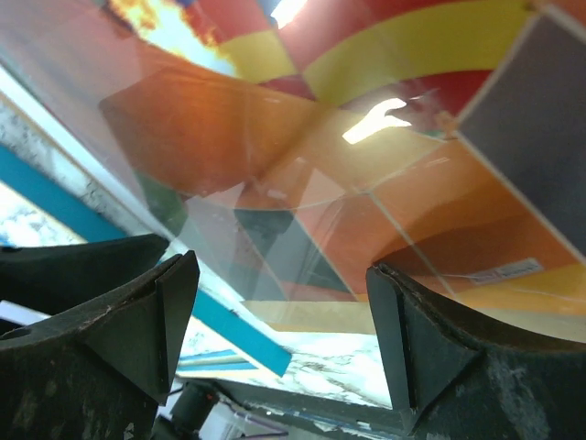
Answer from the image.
Report the point-to-point distance between pixel (294, 312) and pixel (258, 226).
(A) 3.1 in
(B) 10.5 in
(C) 5.7 in
(A)
between pixel (119, 387) and pixel (294, 312) which is further from camera
(A) pixel (119, 387)
(B) pixel (294, 312)
(B)
Is it pixel (480, 186) or pixel (391, 221) that's farther from the camera?
(A) pixel (480, 186)
(B) pixel (391, 221)
(B)
